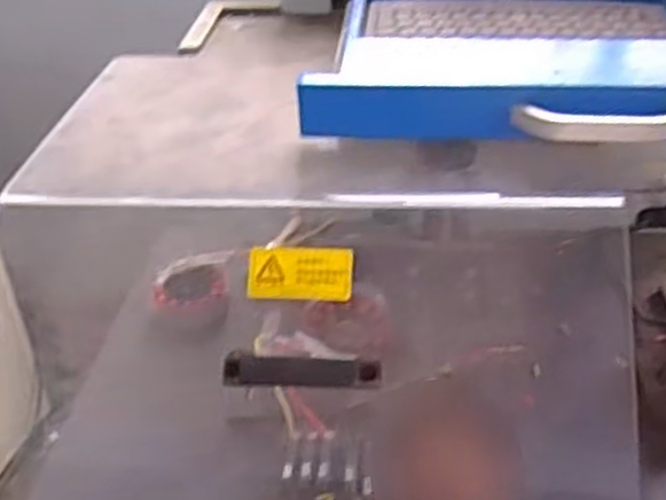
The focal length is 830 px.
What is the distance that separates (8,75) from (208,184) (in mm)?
1394

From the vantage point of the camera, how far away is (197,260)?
1.001 m

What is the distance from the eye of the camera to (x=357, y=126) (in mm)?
656

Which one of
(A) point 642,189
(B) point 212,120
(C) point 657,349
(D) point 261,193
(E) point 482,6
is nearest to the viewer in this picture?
(D) point 261,193

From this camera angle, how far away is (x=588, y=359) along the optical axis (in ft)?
2.974

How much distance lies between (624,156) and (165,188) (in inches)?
25.86

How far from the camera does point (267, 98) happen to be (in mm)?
753

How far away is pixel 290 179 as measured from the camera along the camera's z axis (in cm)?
65.7

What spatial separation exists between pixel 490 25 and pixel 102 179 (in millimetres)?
385

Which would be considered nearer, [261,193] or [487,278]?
[261,193]

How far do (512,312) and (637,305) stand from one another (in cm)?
16.1

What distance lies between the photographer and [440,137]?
0.652m

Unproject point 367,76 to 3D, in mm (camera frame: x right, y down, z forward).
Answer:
(27, -138, 653)

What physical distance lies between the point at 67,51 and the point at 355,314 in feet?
4.029

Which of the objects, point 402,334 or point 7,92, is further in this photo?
point 7,92

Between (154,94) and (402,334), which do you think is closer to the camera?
(154,94)

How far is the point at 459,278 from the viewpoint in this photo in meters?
0.864

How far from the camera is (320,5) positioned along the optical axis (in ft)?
2.927

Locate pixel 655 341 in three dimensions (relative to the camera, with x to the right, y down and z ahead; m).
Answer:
(0.361, 0.102, 0.904)

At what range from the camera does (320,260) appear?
595 mm

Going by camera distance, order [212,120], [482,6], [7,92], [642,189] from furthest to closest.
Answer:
[7,92]
[642,189]
[482,6]
[212,120]

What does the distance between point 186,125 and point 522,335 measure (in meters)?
0.434

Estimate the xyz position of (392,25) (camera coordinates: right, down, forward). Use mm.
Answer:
(58, -217, 791)
